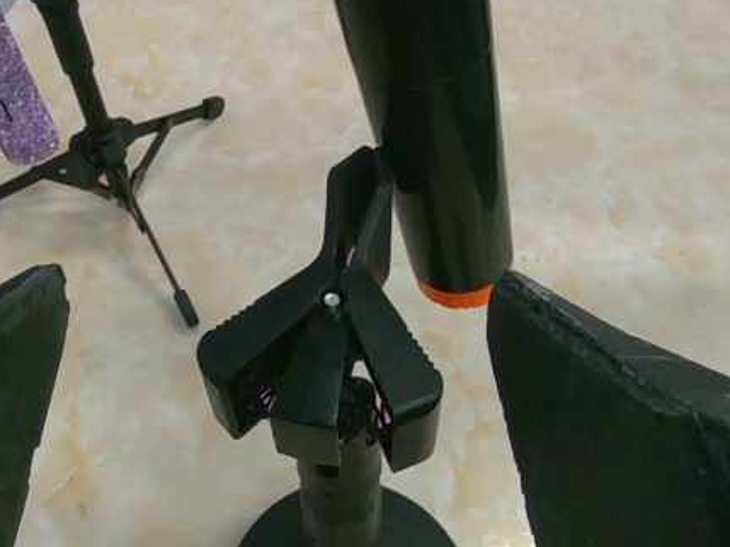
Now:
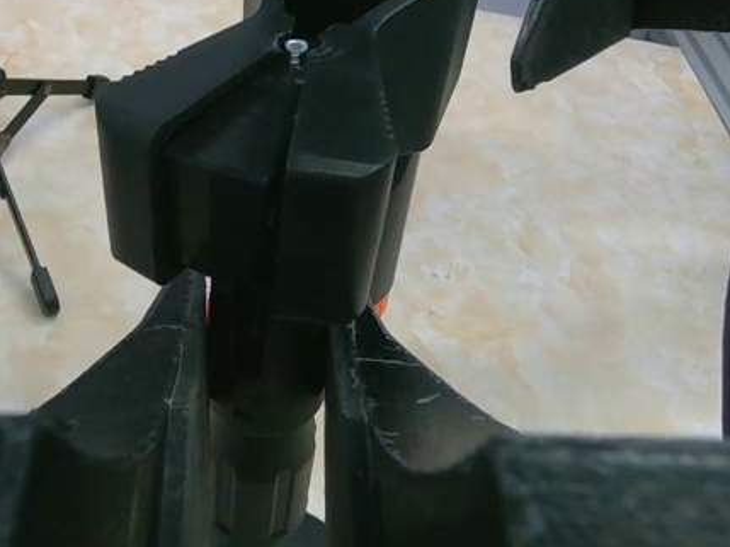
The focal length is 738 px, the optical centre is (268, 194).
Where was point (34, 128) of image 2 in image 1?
[164, 155]
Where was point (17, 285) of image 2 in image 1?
[164, 302]
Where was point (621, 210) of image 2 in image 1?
[722, 170]
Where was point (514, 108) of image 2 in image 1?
[612, 68]
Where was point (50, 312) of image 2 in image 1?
[191, 324]
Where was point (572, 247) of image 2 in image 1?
[666, 217]
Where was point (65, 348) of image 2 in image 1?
hidden
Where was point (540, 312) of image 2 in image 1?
[628, 288]
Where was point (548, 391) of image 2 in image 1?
hidden
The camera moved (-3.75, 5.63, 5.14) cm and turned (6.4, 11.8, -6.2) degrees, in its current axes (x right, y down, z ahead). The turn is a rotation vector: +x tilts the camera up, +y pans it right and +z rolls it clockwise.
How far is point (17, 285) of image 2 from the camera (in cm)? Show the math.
Same point in image 1: (164, 302)
Lens distortion: small
Corrected for the turn = (164, 302) rotated by (-6.4, -11.8, 6.2) degrees = (-19, 375)
Disparity in y = 375 - 285 = 90 px
Pixels from centre = 375 - 194 = 181 px
Depth = (focal length * move down - pixels from centre * move ahead) / disparity = (738 * 5.63 - 181 * 5.14) / 90 = (4154.94 - 930.34) / 90 = 3224.6 / 90 = 35.8 cm
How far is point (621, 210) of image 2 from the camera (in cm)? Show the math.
Same point in image 1: (722, 170)
Lens distortion: small
Corrected for the turn = (722, 170) rotated by (-6.4, -11.8, 6.2) degrees = (531, 288)
Disparity in x = 531 - 621 = -90 px
Pixels from centre = 531 - 268 = 263 px
Depth = (focal length * move right - pixels from centre * move ahead) / disparity = (738 * (-3.75) - 263 * 5.14) / (-90) = (-2767.5 - 1351.82) / (-90) = -4119.32 / (-90) = 45.8 cm
